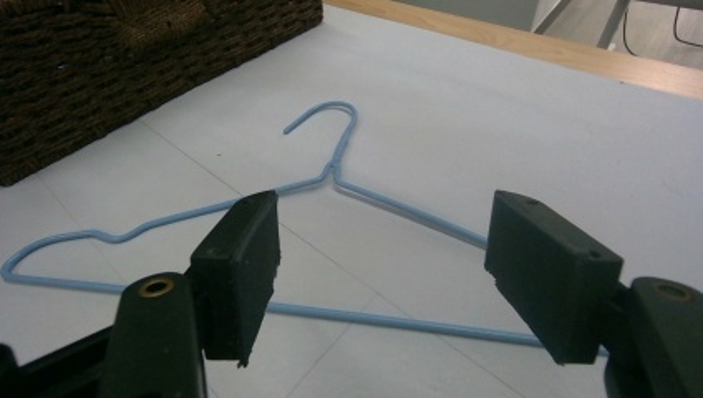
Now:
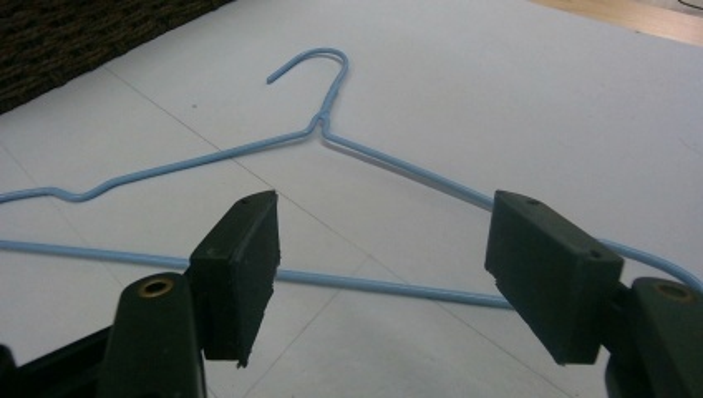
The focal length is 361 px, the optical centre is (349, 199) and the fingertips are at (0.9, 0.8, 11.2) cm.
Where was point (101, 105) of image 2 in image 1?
[137, 155]
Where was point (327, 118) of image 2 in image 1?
[338, 166]
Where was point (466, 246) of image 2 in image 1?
[468, 284]
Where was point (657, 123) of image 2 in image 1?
[642, 167]
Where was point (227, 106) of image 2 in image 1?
[249, 155]
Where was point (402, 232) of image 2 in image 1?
[407, 272]
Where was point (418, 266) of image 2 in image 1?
[423, 302]
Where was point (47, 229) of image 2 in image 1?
[89, 268]
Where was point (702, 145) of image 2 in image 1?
[684, 187]
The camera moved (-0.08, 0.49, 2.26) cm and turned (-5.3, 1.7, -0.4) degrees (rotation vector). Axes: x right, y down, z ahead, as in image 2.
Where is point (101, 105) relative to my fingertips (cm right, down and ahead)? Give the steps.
Match in image 1: (137, 155)
Lens distortion: small
Without the rotation = (137, 155) rotated by (5.3, -1.7, 0.4) degrees = (119, 118)
Parallax in x = 119 - 101 = 18 px
Pixels from centre = 119 - 349 = -230 px
Depth = (focal length * move right - pixels from centre * move ahead) / parallax = (361 * (-0.08) - (-230) * 2.26) / 18 = (-28.88 - (-519.8)) / 18 = 490.92 / 18 = 27.3 cm
Right of the camera: about -19.0 cm
Down from the camera: about -7.2 cm
From the fingertips = (right, down, depth) - fingertips = (-19.0, -7.2, 27.3) - (0.9, 0.8, 11.2) = (-19.9, -8.0, 16.1) cm
Between the fingers? no
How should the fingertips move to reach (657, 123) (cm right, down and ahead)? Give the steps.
Match in image 1: (642, 167)
Lens distortion: small
Without the rotation = (642, 167) rotated by (5.3, -1.7, 0.4) degrees = (628, 136)
Parallax in x = 628 - 657 = -29 px
Pixels from centre = 628 - 349 = 279 px
Depth = (focal length * move right - pixels from centre * move ahead) / parallax = (361 * (-0.08) - 279 * 2.26) / (-29) = (-28.88 - 630.54) / (-29) = -659.42 / (-29) = 22.7 cm
Right of the camera: about 19.5 cm
Down from the camera: about -4.9 cm
From the fingertips = (right, down, depth) - fingertips = (19.5, -4.9, 22.7) - (0.9, 0.8, 11.2) = (18.6, -5.7, 11.5) cm
Between the fingers? no
